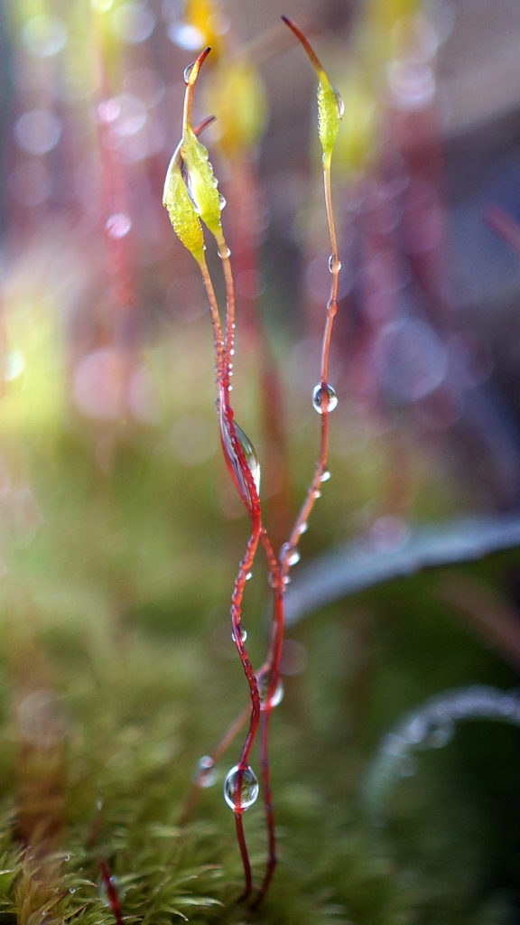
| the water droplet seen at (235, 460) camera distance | 0.03 m |
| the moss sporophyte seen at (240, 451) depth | 0.03 m |
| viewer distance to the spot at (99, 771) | 0.03 m |
